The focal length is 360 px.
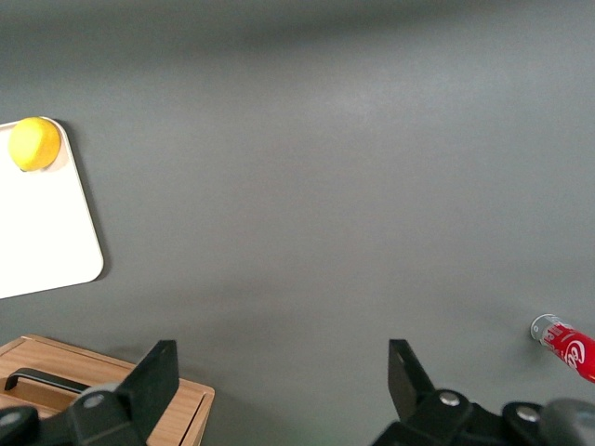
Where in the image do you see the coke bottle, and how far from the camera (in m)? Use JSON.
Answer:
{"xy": [564, 345], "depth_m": 0.523}

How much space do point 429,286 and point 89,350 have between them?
57.8 centimetres

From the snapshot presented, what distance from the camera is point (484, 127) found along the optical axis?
1.799 feet

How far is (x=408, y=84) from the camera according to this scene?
541mm

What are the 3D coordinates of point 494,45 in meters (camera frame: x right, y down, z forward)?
(0.289, -0.267, 0.532)

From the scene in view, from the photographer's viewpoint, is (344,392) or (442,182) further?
(344,392)

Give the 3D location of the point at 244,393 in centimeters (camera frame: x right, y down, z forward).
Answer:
(-9.7, 29.2, 61.2)

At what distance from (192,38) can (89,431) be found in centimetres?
56.8

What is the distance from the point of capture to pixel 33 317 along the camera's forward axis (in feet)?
1.952

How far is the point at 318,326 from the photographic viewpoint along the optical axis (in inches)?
23.38

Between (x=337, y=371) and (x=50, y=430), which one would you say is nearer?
(x=50, y=430)

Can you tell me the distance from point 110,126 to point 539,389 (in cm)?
83.1

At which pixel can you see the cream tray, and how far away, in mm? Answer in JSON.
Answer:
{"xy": [38, 233], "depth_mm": 572}

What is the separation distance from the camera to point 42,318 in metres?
0.595

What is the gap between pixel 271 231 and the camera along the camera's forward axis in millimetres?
572

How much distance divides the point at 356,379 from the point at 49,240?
556mm

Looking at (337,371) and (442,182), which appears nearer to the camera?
(442,182)

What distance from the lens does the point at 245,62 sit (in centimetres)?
53.8

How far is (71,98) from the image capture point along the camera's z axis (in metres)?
0.547
